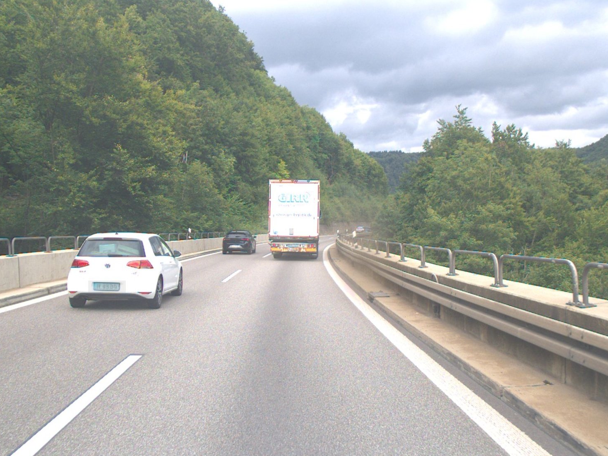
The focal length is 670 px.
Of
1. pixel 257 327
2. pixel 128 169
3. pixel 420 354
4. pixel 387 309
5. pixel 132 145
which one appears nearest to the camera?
pixel 420 354

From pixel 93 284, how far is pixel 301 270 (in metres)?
14.7

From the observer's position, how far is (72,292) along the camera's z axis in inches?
443

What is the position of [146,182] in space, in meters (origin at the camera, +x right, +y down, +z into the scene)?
(-9.31, -2.55, 39.20)

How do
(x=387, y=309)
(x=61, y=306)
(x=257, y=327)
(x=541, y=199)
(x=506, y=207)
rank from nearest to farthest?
(x=257, y=327), (x=61, y=306), (x=387, y=309), (x=506, y=207), (x=541, y=199)

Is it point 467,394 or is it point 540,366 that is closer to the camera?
point 467,394

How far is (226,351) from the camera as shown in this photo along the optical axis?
839cm

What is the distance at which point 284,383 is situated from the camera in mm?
6746

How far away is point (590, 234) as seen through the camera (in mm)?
61567

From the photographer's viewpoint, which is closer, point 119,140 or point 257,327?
point 257,327

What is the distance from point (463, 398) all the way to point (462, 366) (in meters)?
1.66

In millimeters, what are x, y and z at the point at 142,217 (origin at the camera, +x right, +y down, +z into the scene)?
(-9447, -614, 38799)

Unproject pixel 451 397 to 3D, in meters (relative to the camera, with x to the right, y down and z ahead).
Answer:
(1.39, 1.52, 6.30)

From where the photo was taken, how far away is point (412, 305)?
13.1 m

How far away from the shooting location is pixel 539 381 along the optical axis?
646 cm

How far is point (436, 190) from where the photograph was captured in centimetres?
7294

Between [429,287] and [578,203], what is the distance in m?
65.9

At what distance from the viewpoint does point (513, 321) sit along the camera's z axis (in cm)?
756

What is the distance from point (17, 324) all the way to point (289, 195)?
75.4ft

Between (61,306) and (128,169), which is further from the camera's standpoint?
(128,169)

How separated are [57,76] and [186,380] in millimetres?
29716

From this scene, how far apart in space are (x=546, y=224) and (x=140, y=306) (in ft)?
199

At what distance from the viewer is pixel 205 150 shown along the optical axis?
199 feet
